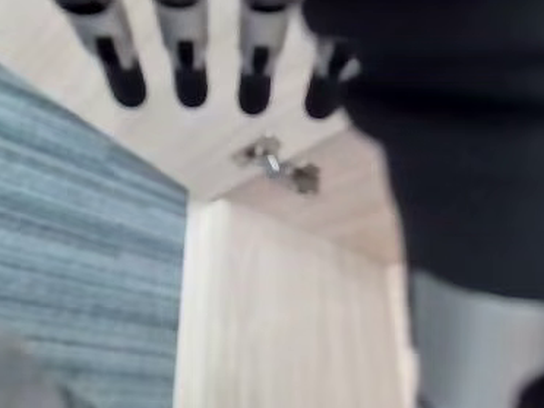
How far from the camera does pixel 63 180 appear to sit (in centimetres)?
44.0

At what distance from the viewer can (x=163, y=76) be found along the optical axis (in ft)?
1.212

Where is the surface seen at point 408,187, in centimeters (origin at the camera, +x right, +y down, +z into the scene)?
(1.7, -0.2, 5.9)

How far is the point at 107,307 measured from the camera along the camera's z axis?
0.435m

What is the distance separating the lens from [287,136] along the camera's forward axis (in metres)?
0.417

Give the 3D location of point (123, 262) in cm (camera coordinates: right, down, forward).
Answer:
(-16.2, 6.3, 46.5)

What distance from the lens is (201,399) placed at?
0.432 metres

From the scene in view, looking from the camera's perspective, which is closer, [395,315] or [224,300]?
[224,300]

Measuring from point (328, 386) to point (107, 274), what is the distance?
29.1 cm

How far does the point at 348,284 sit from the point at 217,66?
0.383 metres

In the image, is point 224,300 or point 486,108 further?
point 224,300

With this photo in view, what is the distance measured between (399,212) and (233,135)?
36.9 cm

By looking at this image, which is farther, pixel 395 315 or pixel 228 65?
pixel 395 315

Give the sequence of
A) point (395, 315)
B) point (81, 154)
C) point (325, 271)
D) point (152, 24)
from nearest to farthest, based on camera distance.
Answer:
point (152, 24)
point (81, 154)
point (325, 271)
point (395, 315)

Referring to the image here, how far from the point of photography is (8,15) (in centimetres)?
33.1

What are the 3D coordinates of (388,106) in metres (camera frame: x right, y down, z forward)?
(0.011, -0.009, 0.043)

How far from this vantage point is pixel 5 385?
2.93 inches

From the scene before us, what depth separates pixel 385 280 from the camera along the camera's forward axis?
0.700 meters

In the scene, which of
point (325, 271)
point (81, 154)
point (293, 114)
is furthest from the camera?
point (325, 271)

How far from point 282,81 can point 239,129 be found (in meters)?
0.072

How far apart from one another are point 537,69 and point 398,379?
0.676m

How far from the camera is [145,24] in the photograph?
327 mm
